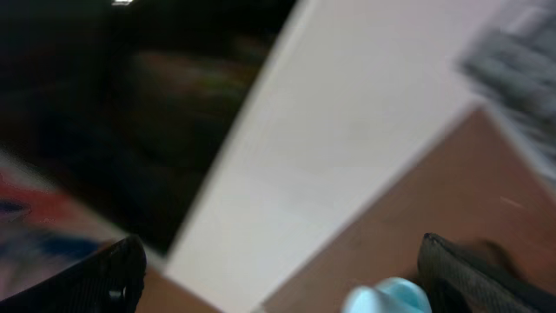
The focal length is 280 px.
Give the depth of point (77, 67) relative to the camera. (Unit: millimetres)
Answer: 1331 mm
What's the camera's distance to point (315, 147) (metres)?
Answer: 0.654 m
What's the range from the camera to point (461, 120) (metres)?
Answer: 0.535 m
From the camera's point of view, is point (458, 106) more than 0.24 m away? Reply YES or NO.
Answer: YES
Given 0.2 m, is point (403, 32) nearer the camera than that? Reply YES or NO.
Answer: NO
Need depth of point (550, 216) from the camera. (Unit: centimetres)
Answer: 28.2 cm
